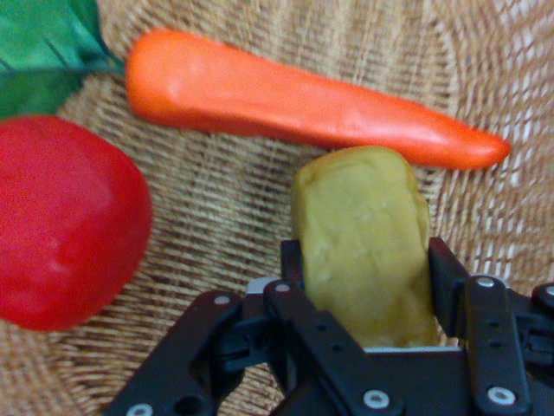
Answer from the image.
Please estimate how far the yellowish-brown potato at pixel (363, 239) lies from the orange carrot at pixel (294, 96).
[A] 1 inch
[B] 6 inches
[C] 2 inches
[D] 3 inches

[D] 3 inches

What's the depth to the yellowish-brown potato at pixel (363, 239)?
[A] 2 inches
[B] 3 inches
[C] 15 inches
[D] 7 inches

[D] 7 inches

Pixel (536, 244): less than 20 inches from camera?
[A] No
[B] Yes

[B] Yes

